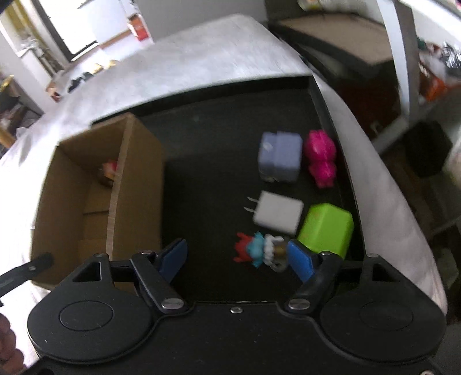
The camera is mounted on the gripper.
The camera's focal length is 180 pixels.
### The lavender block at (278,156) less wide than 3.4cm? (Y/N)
N

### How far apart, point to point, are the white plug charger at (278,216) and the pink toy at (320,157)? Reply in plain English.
My estimate is 8cm.

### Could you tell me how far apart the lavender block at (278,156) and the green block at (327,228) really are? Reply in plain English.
I get 8cm.

